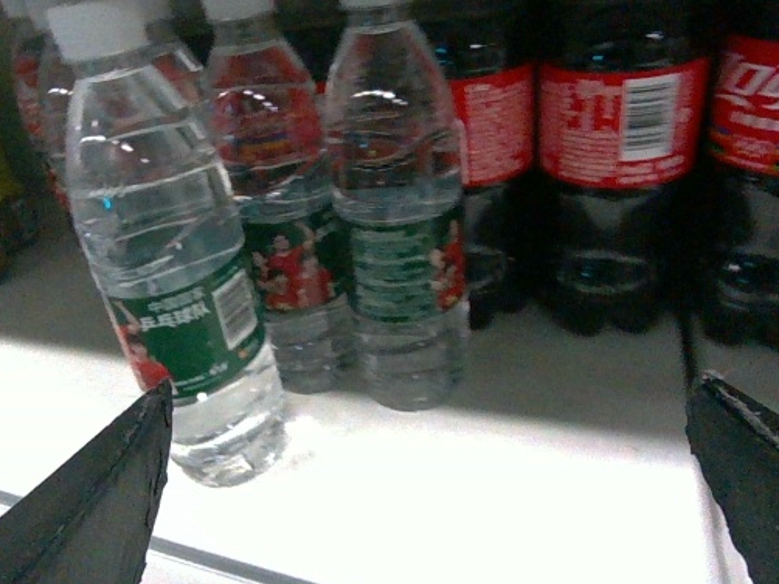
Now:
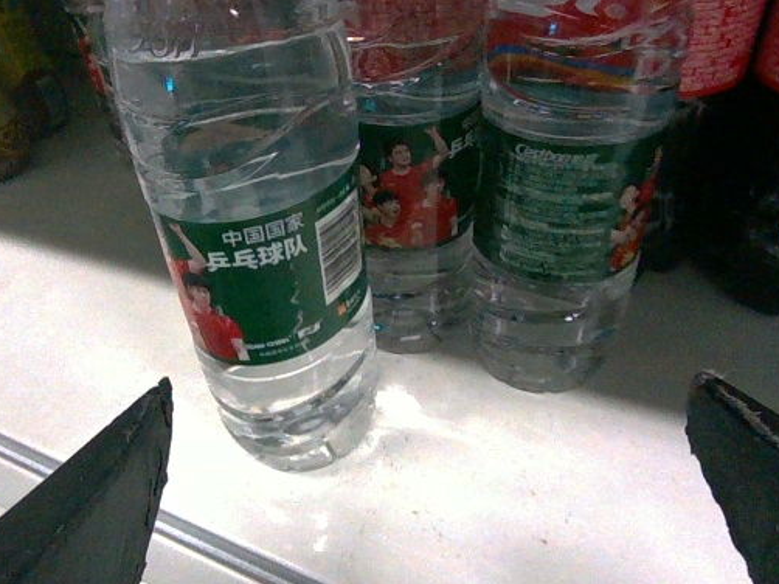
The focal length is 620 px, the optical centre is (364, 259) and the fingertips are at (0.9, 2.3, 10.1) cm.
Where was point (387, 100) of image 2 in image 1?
[265, 205]
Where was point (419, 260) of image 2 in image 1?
[309, 317]
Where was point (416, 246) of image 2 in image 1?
[304, 306]
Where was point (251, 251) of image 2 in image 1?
[170, 314]
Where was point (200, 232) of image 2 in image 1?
[134, 304]
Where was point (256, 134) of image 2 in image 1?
[168, 238]
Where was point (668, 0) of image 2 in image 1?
[432, 127]
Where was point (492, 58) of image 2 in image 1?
[332, 172]
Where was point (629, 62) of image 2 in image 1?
[416, 168]
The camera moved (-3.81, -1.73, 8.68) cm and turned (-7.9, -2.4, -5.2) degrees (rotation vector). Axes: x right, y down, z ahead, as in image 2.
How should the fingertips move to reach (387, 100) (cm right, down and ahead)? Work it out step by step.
Same point in image 1: (265, 205)
Lens distortion: small
With the camera's turn undone = (265, 205) rotated by (7.9, 2.4, 5.2) degrees = (299, 110)
Parallax in x = 299 - 387 = -88 px
Pixels from centre = 299 - 364 = -65 px
Depth = (focal length * move right - pixels from centre * move ahead) / parallax = (620 * (-3.81) - (-65) * 8.68) / (-88) = (-2362.2 - (-564.2)) / (-88) = -1798 / (-88) = 20.4 cm
Right of the camera = (x - centre x) * depth / focal length = (387 - 364) * 20.4 / 620 = 0.8 cm
Down from the camera = (y - centre y) * depth / focal length = (100 - 259) * 20.4 / 620 = -5.2 cm
From the fingertips = (right, down, depth) - fingertips = (0.8, -5.2, 20.4) - (0.9, 2.3, 10.1) = (-0.1, -7.5, 10.3) cm
Is that point where the fingertips would close? no
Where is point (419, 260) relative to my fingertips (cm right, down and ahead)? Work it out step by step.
Same point in image 1: (309, 317)
Lens distortion: small
With the camera's turn undone = (309, 317) rotated by (7.9, 2.4, 5.2) degrees = (334, 227)
Parallax in x = 334 - 419 = -85 px
Pixels from centre = 334 - 364 = -30 px
Depth = (focal length * move right - pixels from centre * move ahead) / parallax = (620 * (-3.81) - (-30) * 8.68) / (-85) = (-2362.2 - (-260.4)) / (-85) = -2101.8 / (-85) = 24.7 cm
Right of the camera = (x - centre x) * depth / focal length = (419 - 364) * 24.7 / 620 = 2.2 cm
Down from the camera = (y - centre y) * depth / focal length = (260 - 259) * 24.7 / 620 = 0.0 cm
From the fingertips = (right, down, depth) - fingertips = (2.2, 0.0, 24.7) - (0.9, 2.3, 10.1) = (1.3, -2.3, 14.6) cm
Is that point where the fingertips would close? no
